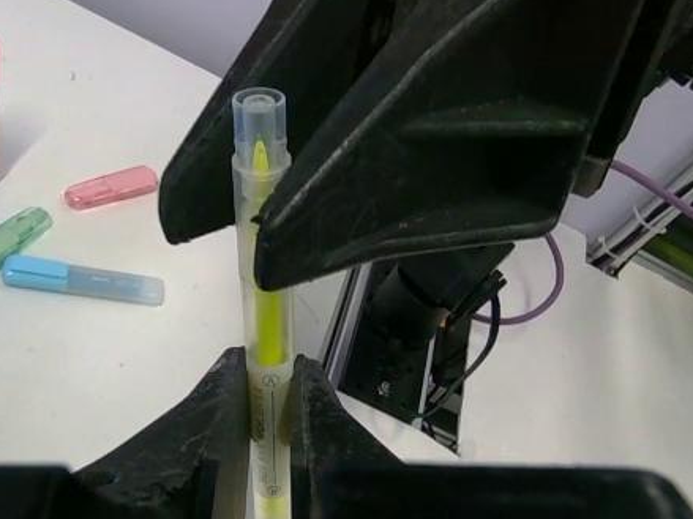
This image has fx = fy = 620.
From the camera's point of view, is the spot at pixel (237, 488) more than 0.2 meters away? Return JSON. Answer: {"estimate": false}
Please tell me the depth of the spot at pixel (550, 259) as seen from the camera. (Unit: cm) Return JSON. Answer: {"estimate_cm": 76.8}
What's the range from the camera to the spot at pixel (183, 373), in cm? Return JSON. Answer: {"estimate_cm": 45.4}
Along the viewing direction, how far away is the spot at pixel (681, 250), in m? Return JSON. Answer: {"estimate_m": 2.937}
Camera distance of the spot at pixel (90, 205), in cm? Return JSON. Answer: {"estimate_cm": 51.4}
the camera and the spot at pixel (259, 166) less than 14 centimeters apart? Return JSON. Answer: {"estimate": true}
